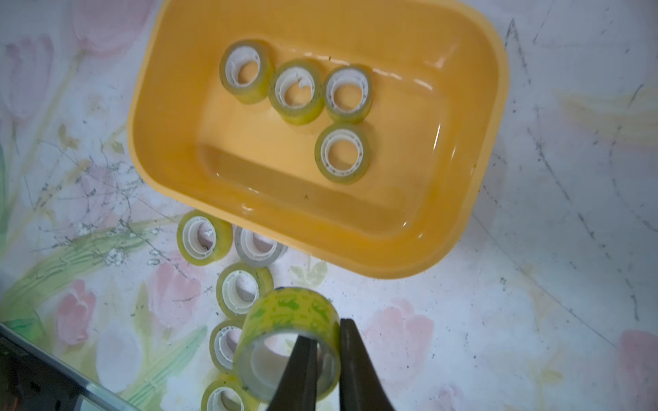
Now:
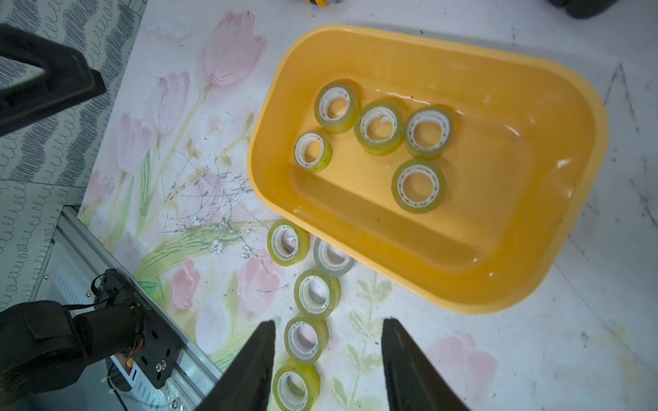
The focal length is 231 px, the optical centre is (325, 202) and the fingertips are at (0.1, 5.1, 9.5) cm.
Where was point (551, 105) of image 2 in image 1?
[457, 54]
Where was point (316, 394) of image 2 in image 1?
[253, 406]
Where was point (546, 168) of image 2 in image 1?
[459, 123]
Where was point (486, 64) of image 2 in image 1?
[393, 11]
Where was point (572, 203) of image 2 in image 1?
[482, 153]
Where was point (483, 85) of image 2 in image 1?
[395, 38]
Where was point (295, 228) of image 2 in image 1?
[210, 219]
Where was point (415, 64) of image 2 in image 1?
[324, 16]
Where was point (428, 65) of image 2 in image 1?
[338, 16]
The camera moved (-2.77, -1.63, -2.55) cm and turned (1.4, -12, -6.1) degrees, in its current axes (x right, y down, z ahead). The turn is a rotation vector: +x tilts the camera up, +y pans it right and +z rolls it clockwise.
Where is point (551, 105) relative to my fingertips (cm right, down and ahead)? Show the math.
In image 1: (457, 54)
Lens distortion: small
With the camera's turn undone = (457, 54) rotated by (-1.4, 12, 6.1) degrees = (546, 57)
Shift in y = 57 - 105 = -48 px
Pixels from centre = 57 - 202 = -145 px
Depth = (focal length · move down - pixels from centre · move ahead) / shift = (231 · (-1.63) - (-145) · (-2.55)) / (-48) = (-376.53 - 369.75) / (-48) = -746.28 / (-48) = 15.5 cm
Right of the camera ≈ 15.2 cm
Down from the camera ≈ -6.1 cm
From the fingertips = (right, down, depth) - fingertips = (15.2, -6.1, 15.5) - (0.1, 5.1, 9.5) = (15.1, -11.2, 6.0) cm
Would the fingertips close on that exact spot? no
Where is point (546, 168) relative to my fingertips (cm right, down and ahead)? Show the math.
In image 1: (459, 123)
Lens distortion: small, but non-square pixels can throw off triangulation
Estimated depth ≈ 18.3 cm
Right of the camera ≈ 17.6 cm
Down from the camera ≈ -2.5 cm
From the fingertips = (right, down, depth) - fingertips = (17.6, -2.5, 18.3) - (0.1, 5.1, 9.5) = (17.5, -7.6, 8.8) cm
Would the fingertips close on that exact spot? no
